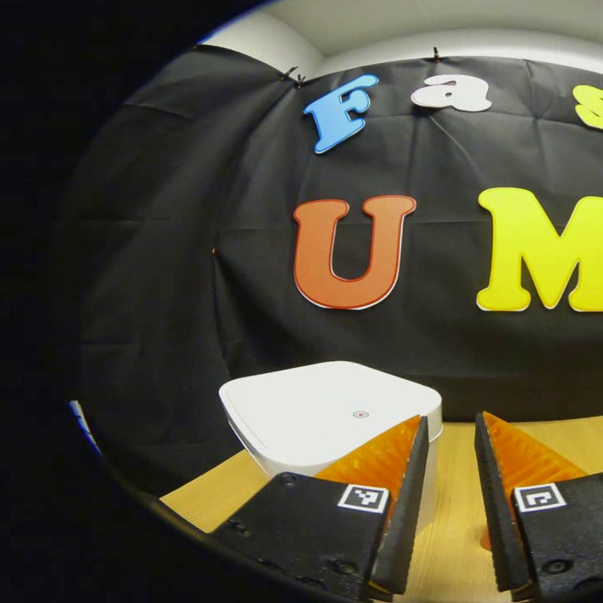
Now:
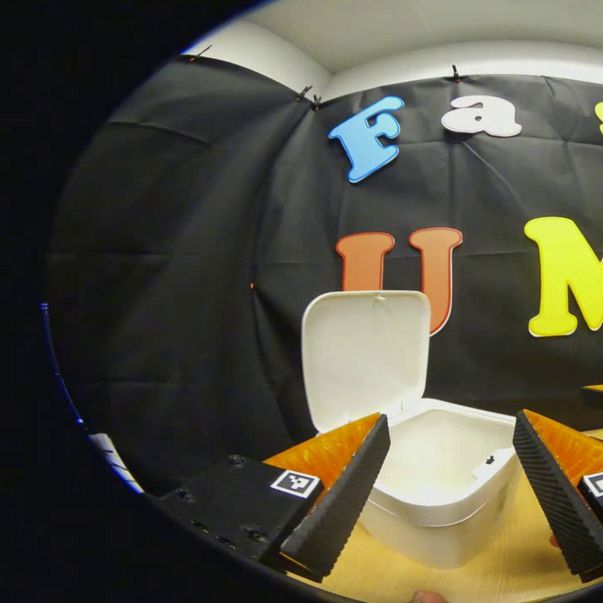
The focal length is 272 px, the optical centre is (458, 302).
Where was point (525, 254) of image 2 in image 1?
[479, 223]
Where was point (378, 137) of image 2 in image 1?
[348, 111]
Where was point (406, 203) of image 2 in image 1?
[366, 172]
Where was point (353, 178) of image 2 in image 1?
[318, 149]
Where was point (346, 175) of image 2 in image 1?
[313, 146]
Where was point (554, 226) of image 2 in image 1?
[511, 196]
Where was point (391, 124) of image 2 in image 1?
[362, 100]
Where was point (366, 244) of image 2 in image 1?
[322, 211]
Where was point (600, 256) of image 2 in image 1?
[559, 231]
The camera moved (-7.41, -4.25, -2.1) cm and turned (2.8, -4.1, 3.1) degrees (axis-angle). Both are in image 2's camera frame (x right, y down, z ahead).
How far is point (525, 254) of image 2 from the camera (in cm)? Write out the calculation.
In image 1: (479, 223)
Lens distortion: too large to triangulate
Depth by eye ~ 57.3 cm
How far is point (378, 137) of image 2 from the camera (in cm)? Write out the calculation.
In image 1: (348, 111)
Lens distortion: too large to triangulate
Depth by eye ~ 62.1 cm
